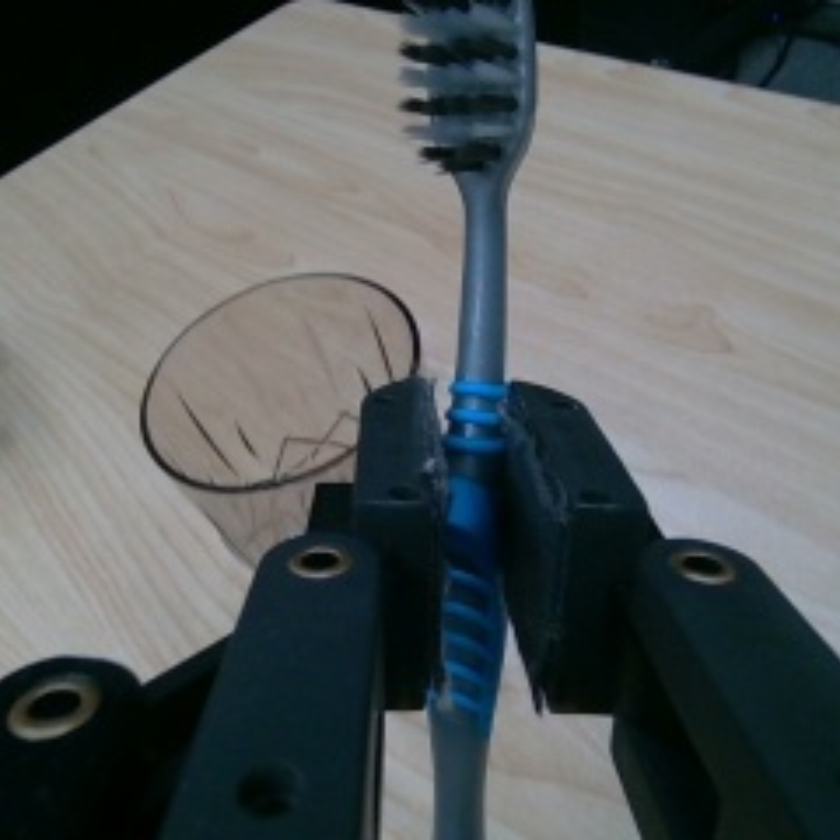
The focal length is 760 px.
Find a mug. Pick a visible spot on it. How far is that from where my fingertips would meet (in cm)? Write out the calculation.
Where the fingertips would meet: at (464, 464), depth ≈ 11.2 cm
Mug: at (267, 421), depth ≈ 24.6 cm
Forward = object depth - fingertip depth = 24.6 - 11.2 = 13.4 cm
Right of the fingertips ≈ -5.3 cm
Down from the fingertips ≈ -0.6 cm
Straight-line distance = √(forward² + right² + down²) = √(13.4² + (-5.3)² + (-0.6)²) = 14.4 cm
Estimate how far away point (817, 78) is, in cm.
154.2
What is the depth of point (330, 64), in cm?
54.8
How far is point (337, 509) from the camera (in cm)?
9.2
